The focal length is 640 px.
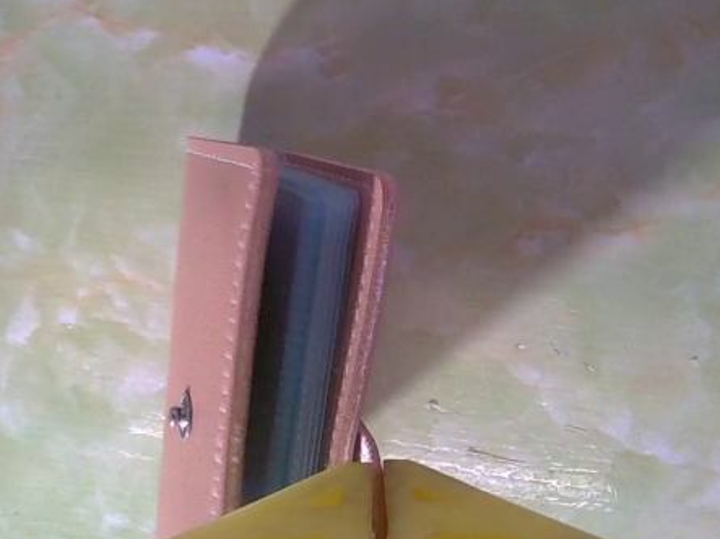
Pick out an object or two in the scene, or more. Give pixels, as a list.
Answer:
- card holder [215, 344]

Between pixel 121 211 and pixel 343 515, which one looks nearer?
pixel 343 515

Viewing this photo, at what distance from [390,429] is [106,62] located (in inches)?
4.77

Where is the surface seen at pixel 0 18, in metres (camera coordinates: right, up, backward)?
(-0.095, 0.067, -0.165)

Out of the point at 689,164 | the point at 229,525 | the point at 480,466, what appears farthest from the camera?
the point at 480,466

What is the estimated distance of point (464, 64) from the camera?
0.15 m

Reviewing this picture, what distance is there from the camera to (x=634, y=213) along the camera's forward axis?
0.15 metres

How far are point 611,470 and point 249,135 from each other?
12.5 centimetres

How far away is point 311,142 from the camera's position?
0.16 meters

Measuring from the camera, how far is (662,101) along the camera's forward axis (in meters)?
0.14

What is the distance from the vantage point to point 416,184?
155 millimetres

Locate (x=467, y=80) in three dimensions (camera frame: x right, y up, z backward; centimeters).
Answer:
(2.6, 4.5, -15.0)

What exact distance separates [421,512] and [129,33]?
0.460 ft

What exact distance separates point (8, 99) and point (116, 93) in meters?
0.03

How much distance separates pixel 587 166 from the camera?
0.488 ft

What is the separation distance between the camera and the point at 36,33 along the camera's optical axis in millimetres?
164

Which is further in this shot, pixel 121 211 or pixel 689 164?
pixel 121 211

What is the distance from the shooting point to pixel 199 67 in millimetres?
159
